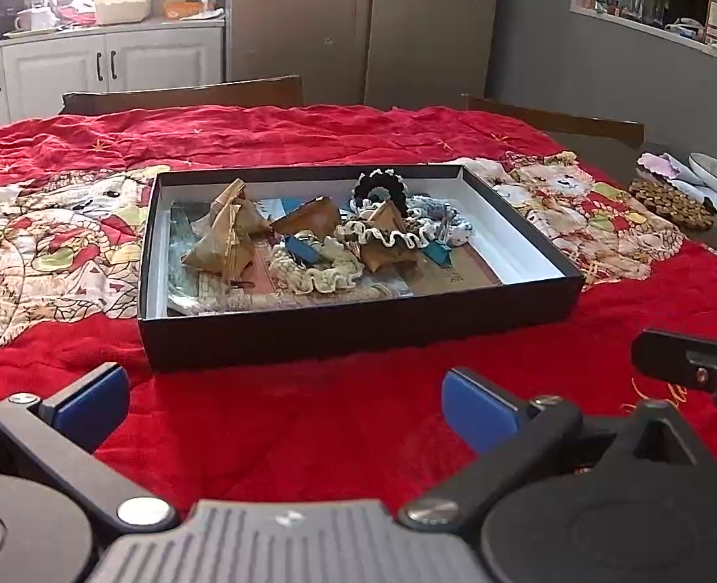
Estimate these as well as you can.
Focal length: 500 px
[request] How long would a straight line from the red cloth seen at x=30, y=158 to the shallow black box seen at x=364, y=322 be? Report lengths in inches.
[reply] 19.8 inches
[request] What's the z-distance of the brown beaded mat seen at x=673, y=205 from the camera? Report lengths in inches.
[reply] 25.4 inches
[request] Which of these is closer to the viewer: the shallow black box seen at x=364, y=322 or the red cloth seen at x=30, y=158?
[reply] The shallow black box
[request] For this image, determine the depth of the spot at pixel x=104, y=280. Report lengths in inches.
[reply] 13.5 inches
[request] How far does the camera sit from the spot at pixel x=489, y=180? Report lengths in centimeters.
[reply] 59.1 centimeters
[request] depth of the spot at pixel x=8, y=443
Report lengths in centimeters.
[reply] 7.3 centimeters
